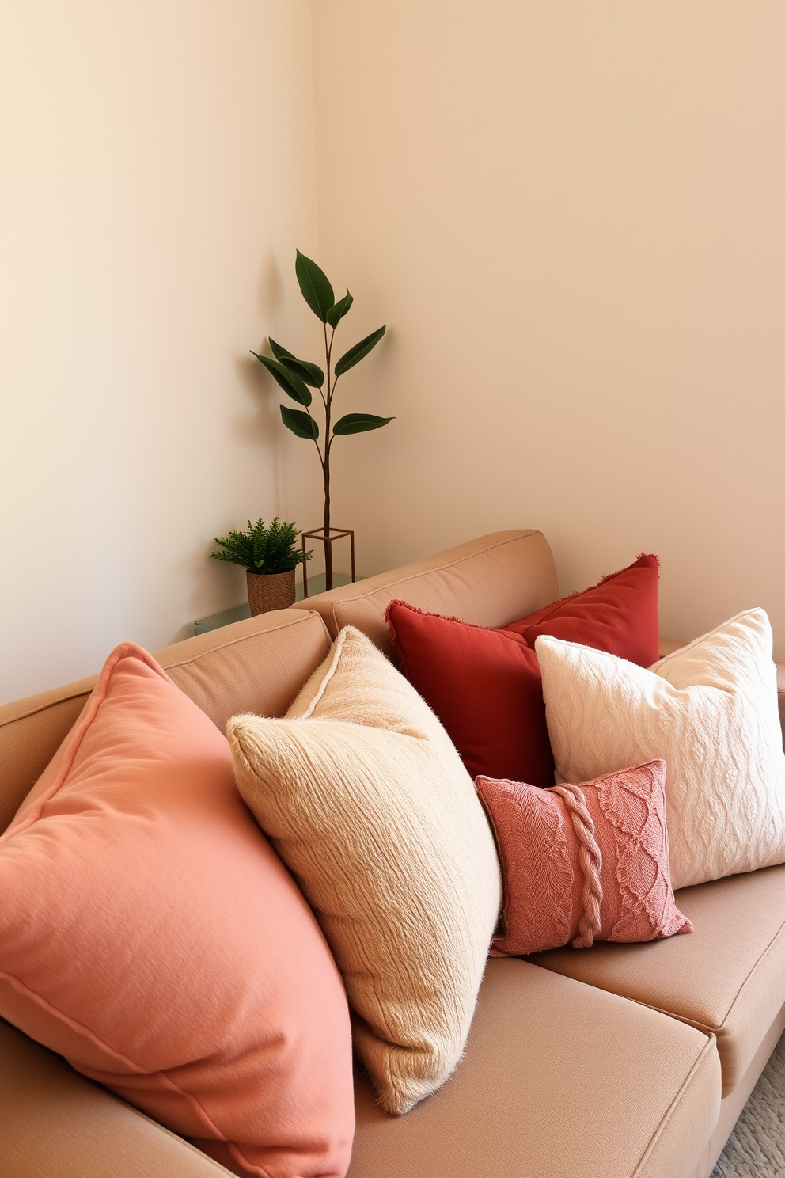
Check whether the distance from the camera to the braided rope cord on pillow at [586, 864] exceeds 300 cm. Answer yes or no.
no
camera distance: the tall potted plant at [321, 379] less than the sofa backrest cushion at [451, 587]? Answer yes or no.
no
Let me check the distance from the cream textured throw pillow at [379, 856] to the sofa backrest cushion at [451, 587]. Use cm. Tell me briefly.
Approximately 86 cm.
